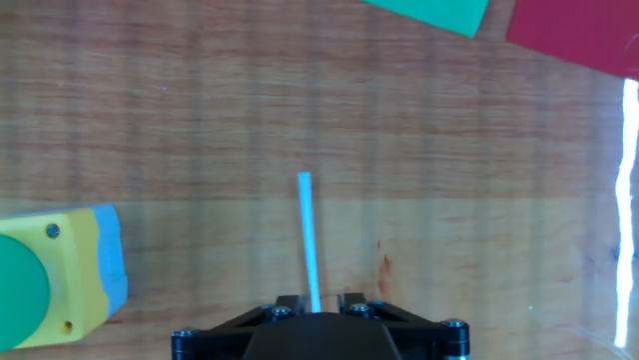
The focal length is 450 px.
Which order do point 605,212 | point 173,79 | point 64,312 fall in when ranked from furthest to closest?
1. point 605,212
2. point 173,79
3. point 64,312

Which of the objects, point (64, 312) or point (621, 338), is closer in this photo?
point (64, 312)

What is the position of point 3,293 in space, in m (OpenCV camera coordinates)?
(-0.158, 0.053, 0.222)

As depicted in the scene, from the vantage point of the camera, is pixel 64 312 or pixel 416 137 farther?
pixel 416 137

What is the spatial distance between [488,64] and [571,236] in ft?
0.446

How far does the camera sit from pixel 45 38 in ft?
0.976

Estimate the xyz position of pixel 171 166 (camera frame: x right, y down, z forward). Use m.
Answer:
(-0.103, -0.013, 0.307)

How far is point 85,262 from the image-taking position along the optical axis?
25.0 centimetres

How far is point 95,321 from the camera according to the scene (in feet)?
0.846

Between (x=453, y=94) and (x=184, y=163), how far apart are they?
0.192 metres

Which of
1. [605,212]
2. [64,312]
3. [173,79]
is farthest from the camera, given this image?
[605,212]

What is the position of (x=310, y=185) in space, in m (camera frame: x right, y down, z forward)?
(-0.009, -0.001, 0.312)

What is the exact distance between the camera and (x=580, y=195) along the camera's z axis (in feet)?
1.059

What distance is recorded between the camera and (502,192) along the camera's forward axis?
0.320 m

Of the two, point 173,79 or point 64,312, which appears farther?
point 173,79

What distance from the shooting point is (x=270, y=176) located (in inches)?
12.22

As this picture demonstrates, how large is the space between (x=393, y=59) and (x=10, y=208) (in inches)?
10.93

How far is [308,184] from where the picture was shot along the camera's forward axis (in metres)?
0.312

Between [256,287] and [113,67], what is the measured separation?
17.6cm

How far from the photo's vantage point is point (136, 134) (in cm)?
30.4

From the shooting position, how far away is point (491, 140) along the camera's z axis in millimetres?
317

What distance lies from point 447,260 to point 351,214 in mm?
76

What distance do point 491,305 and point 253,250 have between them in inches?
6.86
